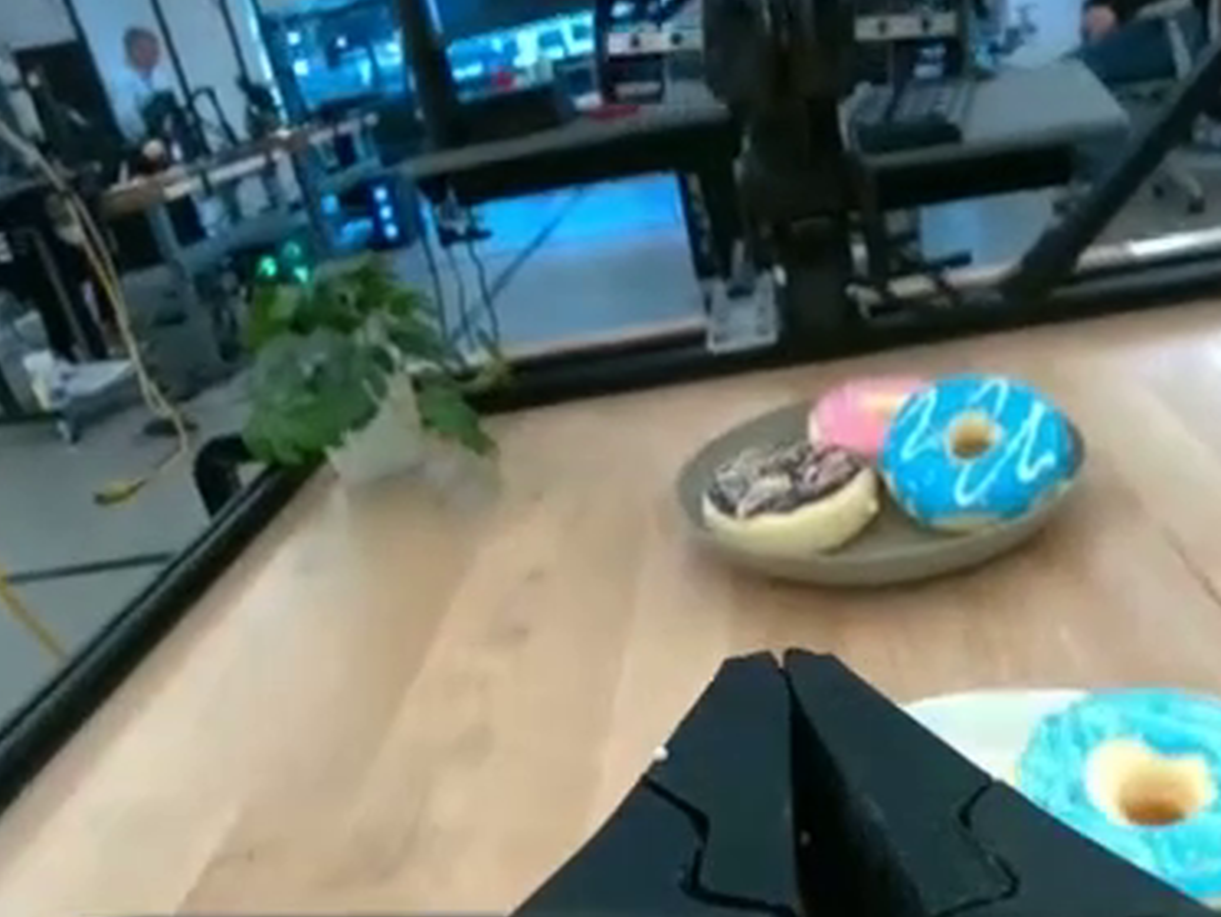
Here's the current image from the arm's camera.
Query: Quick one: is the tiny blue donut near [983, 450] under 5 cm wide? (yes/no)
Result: no
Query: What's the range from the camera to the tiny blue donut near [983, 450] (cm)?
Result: 47.8
